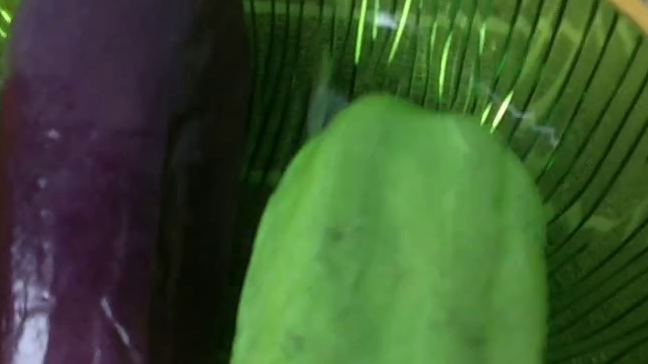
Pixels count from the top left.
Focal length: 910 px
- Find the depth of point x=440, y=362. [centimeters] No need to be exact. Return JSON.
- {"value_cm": 10}
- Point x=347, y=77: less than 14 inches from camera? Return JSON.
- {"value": true}
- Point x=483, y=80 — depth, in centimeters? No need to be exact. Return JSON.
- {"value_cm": 17}
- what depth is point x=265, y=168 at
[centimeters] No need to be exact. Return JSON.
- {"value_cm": 18}
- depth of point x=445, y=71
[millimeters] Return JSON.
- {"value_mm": 173}
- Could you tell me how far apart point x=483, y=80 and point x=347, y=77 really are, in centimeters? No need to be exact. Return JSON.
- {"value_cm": 3}
